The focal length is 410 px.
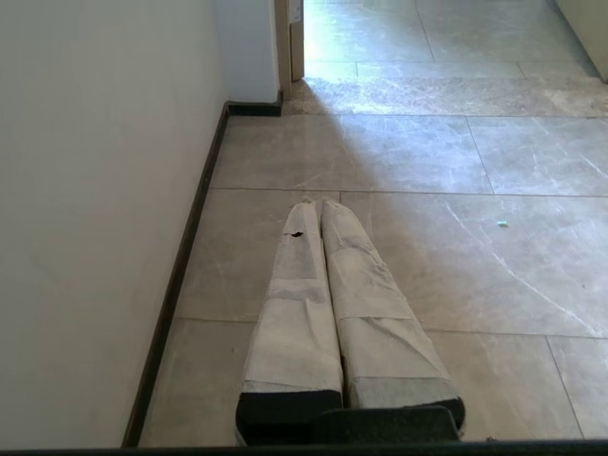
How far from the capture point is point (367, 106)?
1.426m

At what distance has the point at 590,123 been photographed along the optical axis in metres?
1.341

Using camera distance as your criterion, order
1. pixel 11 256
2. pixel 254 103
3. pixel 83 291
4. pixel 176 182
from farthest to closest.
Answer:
pixel 254 103
pixel 176 182
pixel 83 291
pixel 11 256

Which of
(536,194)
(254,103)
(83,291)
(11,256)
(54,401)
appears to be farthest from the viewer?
(254,103)

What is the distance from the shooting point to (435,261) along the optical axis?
975mm

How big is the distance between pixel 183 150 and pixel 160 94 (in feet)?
0.573

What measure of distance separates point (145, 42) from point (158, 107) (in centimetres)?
12.0

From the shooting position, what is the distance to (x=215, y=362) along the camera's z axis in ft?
2.642

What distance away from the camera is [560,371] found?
0.798m

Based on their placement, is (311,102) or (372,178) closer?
(372,178)

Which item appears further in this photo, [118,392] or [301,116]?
[301,116]

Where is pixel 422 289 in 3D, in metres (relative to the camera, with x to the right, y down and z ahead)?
(0.258, 0.135, 0.925)

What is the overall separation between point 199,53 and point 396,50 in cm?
95.8

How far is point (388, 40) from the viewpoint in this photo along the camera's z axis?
1774 millimetres

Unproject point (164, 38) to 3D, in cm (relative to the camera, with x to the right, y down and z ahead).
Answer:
(-27.9, -37.9, 81.8)

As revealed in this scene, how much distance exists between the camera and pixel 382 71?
158.5cm

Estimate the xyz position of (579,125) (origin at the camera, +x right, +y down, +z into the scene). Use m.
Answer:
(0.859, -0.321, 1.342)

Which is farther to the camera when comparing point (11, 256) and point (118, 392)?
point (118, 392)

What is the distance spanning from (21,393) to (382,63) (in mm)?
1579

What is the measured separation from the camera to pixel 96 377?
57.5 centimetres

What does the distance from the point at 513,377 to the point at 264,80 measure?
1045 mm

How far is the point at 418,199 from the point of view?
111.8 cm

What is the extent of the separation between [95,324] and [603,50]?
1.810m
